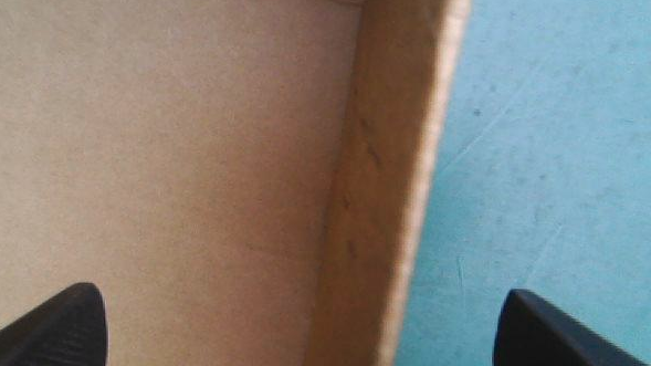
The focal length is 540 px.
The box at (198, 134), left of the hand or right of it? Left.
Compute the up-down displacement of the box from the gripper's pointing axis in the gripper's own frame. 2.2 cm up.
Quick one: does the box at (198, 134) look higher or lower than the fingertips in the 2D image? Higher.
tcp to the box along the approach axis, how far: About 7.9 cm.
